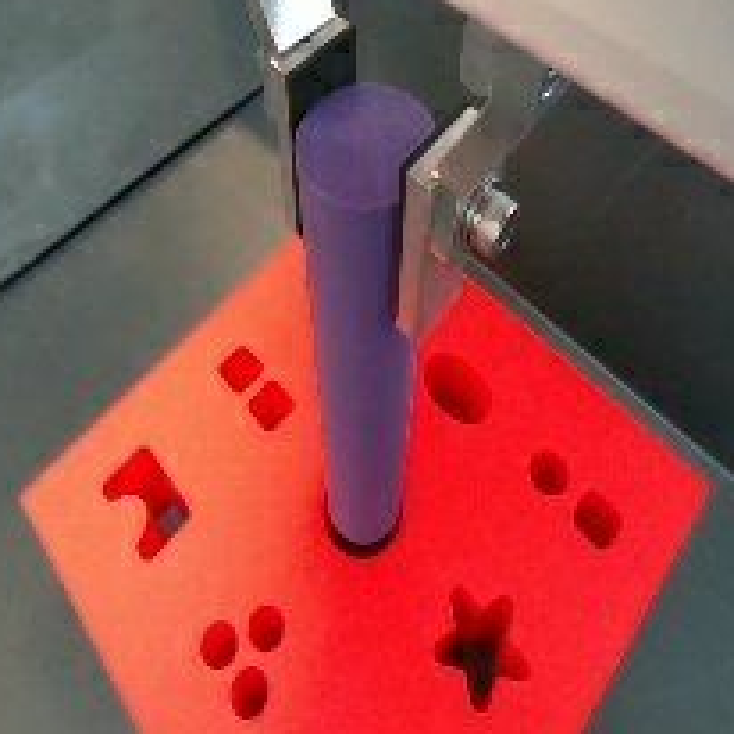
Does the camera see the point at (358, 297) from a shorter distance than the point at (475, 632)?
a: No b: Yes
b
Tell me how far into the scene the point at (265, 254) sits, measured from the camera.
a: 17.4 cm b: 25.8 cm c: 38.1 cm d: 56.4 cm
c
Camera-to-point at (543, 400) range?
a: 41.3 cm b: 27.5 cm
b
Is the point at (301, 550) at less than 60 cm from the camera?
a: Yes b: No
a
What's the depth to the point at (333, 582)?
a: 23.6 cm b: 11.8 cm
a
